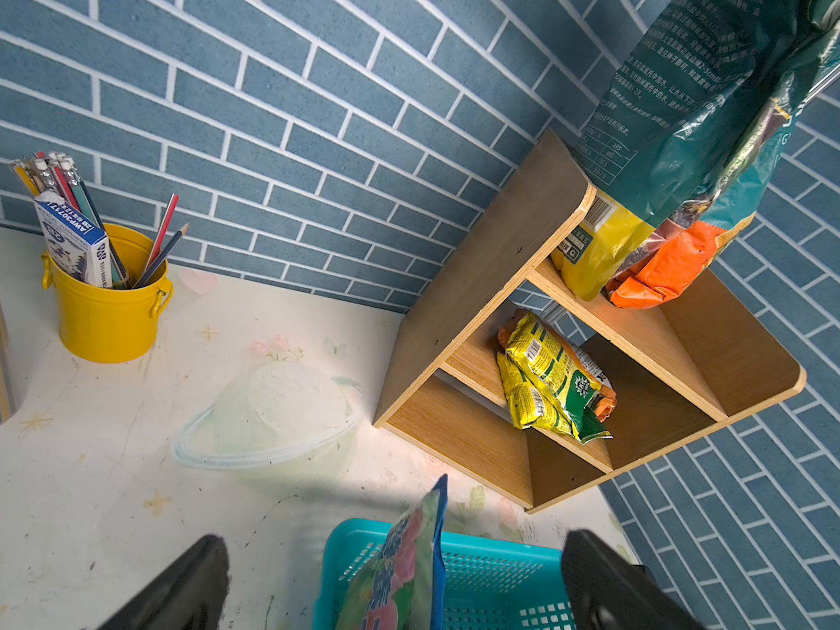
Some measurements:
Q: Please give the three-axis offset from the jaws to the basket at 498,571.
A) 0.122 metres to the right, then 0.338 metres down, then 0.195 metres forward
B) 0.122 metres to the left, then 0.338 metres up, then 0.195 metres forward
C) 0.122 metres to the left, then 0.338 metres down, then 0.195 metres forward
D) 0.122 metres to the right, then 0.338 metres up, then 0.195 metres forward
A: A
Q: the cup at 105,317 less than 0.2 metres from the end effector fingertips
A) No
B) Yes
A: A
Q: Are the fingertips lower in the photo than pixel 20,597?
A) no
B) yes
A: A
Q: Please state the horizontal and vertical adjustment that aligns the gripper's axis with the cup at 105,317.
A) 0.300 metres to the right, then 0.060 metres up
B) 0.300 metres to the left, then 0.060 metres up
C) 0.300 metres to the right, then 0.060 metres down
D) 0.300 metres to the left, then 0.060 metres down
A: D
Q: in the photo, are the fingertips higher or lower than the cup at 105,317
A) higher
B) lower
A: B
